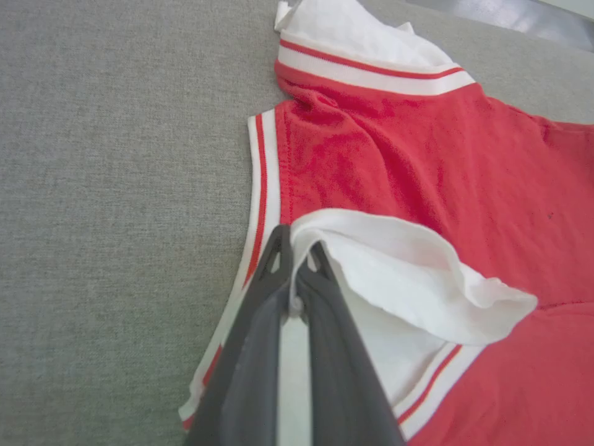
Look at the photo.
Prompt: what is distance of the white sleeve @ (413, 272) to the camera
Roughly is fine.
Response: 5 inches.

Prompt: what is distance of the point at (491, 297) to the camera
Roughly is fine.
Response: 6 inches.

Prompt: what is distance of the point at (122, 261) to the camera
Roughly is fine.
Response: 5 inches.

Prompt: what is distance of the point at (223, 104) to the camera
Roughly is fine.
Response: 7 inches.

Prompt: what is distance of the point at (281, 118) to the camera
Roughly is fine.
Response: 7 inches.

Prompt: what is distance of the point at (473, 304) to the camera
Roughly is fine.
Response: 5 inches.

